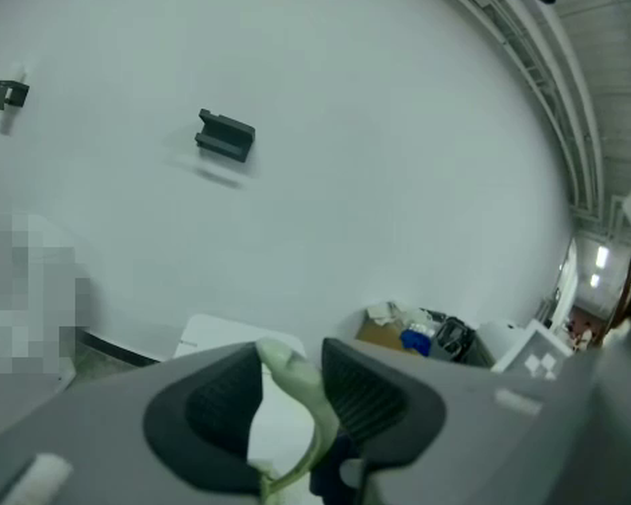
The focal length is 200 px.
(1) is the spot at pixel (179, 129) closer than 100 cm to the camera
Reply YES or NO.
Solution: YES.
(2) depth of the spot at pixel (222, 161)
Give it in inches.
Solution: The distance from the camera to the spot at pixel (222, 161) is 23.0 in.
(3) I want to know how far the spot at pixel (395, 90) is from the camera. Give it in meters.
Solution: Seen from the camera, the spot at pixel (395, 90) lies at a depth of 0.662 m.
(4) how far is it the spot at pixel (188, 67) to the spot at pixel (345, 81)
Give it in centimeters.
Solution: The spot at pixel (188, 67) and the spot at pixel (345, 81) are 55.7 cm apart.
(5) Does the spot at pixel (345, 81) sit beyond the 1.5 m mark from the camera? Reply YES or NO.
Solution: NO.
